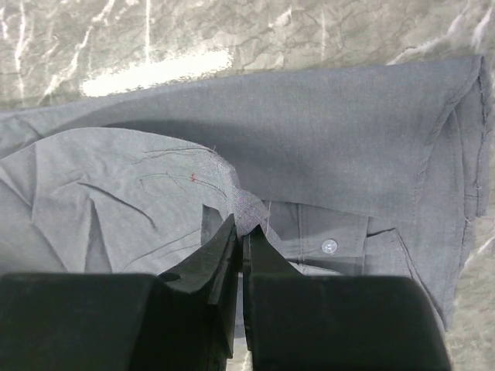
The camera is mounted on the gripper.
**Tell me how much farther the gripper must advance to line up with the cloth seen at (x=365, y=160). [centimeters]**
7.7

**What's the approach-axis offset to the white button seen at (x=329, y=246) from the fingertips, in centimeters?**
4.0

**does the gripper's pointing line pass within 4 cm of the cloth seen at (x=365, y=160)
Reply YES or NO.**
NO.

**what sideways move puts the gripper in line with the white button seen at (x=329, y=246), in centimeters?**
right by 6.7

